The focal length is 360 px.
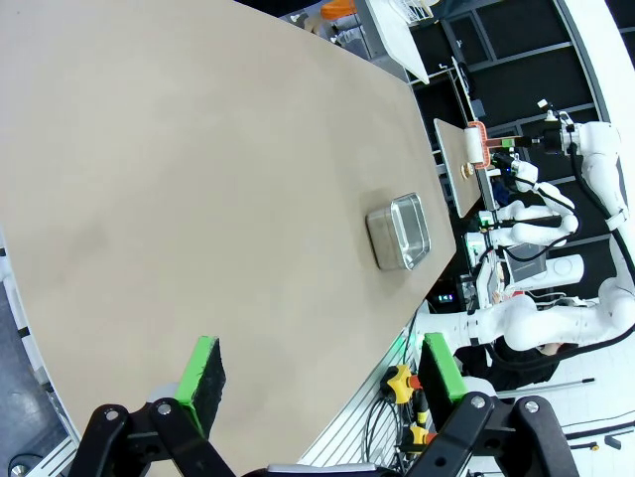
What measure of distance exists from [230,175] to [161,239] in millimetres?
117

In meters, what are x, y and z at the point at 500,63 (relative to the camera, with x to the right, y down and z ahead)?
(2.402, -2.358, 3.858)

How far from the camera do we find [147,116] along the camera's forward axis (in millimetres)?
296

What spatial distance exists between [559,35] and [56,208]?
525.5cm

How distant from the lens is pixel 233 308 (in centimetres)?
34.5

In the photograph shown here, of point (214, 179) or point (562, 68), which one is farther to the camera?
point (562, 68)

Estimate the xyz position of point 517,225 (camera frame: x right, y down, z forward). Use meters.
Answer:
(1.181, -0.113, 1.891)

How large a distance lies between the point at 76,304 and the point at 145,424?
0.574ft

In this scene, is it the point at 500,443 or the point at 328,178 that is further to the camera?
the point at 328,178

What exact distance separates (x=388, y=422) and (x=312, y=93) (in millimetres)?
808

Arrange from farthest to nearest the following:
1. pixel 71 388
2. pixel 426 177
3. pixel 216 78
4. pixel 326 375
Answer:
pixel 426 177 → pixel 326 375 → pixel 216 78 → pixel 71 388

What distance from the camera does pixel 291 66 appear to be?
1.712ft

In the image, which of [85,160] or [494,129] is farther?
[494,129]

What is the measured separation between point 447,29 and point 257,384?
515.3 centimetres

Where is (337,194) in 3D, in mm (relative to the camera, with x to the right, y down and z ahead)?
(34, -78, 562)

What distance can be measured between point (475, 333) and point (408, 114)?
0.69 meters

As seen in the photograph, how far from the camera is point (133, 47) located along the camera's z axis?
11.28 inches

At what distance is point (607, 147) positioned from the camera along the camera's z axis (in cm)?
68.1

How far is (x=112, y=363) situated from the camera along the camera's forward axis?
0.23 metres

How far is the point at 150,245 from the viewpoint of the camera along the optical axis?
281 mm

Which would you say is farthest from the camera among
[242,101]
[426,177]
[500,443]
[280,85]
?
[426,177]

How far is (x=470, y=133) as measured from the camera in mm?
937

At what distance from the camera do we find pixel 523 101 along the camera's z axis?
3.86 m
